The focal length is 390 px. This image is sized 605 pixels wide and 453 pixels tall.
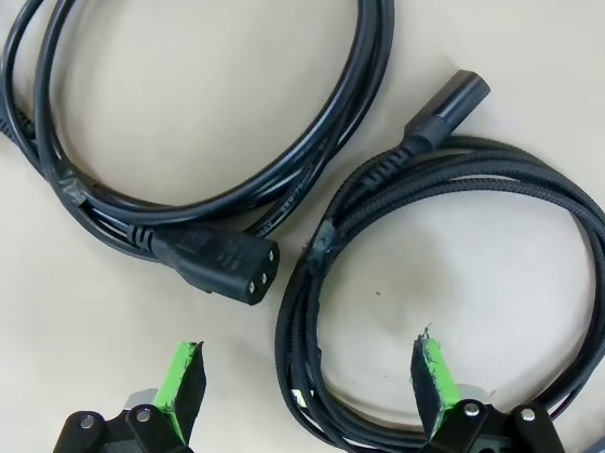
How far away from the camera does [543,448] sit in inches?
3.19

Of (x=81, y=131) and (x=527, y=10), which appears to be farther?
(x=81, y=131)

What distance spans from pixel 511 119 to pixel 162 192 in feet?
0.47

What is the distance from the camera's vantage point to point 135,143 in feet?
0.48

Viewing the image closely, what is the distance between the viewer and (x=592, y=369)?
14.9cm

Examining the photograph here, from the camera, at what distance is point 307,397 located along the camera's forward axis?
6.34 inches

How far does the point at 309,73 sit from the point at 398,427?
0.18 meters

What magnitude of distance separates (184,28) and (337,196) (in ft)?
0.29

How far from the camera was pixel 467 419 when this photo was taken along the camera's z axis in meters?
0.10

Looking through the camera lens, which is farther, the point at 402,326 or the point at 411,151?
the point at 402,326

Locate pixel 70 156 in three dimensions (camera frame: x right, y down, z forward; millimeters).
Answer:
(-103, -31, 151)

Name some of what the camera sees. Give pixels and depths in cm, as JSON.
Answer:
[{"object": "three-hole connector", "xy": [224, 260], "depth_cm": 12.6}, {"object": "smooth coil", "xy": [366, 93], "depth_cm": 13.1}, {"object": "braided coil", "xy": [603, 280], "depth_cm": 14.2}]

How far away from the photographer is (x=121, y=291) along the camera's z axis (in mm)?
169

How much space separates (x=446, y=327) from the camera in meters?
0.16

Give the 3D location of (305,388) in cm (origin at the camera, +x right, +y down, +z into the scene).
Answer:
(0.1, 7.1, 16.0)

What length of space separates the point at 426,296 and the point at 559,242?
67 mm

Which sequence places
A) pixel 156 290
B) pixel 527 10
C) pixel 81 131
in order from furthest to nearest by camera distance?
pixel 156 290, pixel 81 131, pixel 527 10

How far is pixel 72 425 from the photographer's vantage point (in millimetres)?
95
